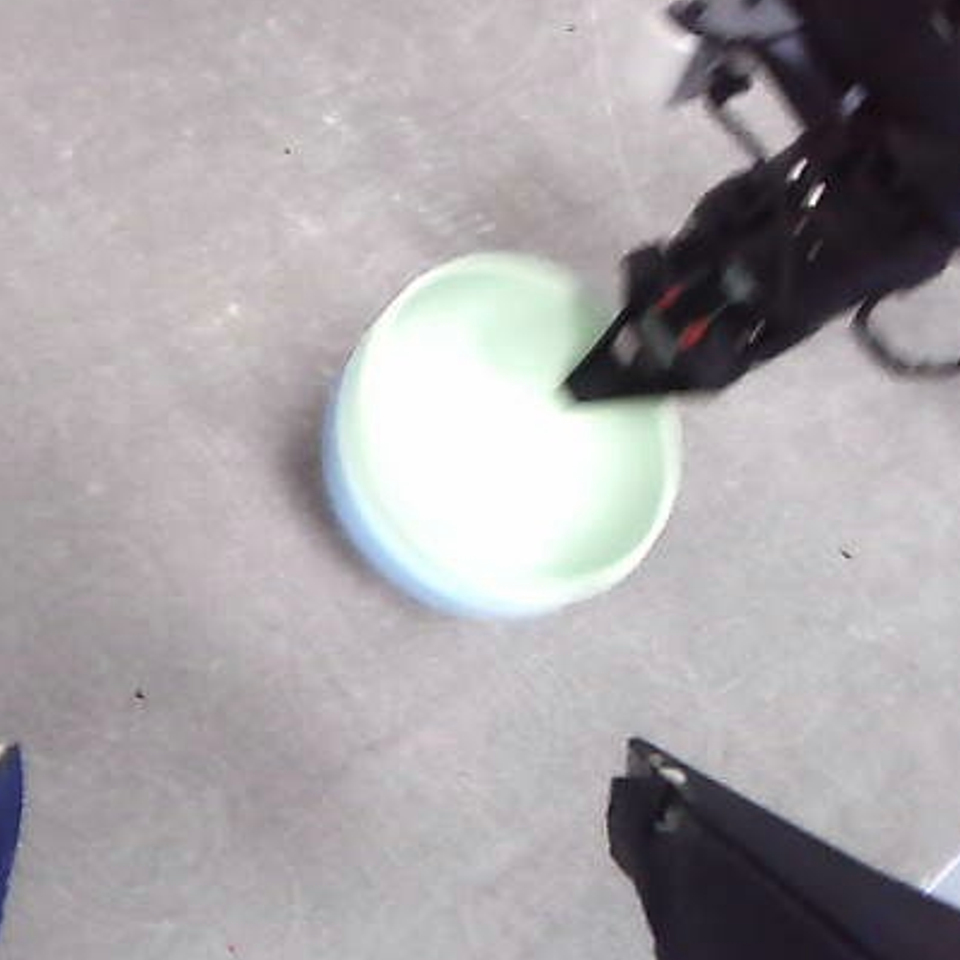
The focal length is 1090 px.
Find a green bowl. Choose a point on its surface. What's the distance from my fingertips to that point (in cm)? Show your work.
Where the fingertips would meet: at (319, 780), depth ~ 13.3 cm
Green bowl: at (499, 496), depth ~ 47.4 cm
Forward = object depth - fingertip depth = 47.4 - 13.3 = 34.1 cm
Right of the fingertips ~ 7.8 cm
Down from the fingertips ~ -5.4 cm
Straight-line distance = sqrt(forward**2 + right**2 + down**2) = sqrt(34.1**2 + 7.8**2 + (-5.4)**2) = 35.4 cm
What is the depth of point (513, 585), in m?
0.45
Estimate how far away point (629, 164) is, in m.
0.67
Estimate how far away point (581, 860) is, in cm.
45.5
